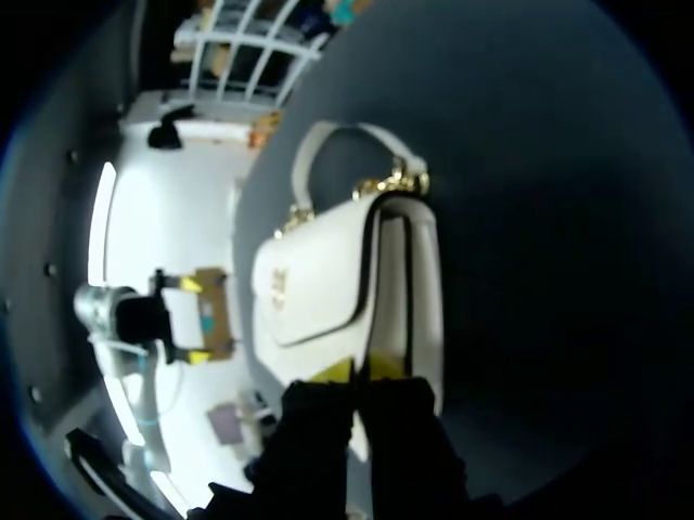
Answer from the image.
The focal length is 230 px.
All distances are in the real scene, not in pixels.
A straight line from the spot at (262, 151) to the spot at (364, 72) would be 39cm long.
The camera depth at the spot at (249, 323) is 61cm.
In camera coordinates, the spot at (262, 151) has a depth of 46cm.
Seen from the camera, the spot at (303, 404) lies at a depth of 7cm.
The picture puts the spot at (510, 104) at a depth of 7cm.
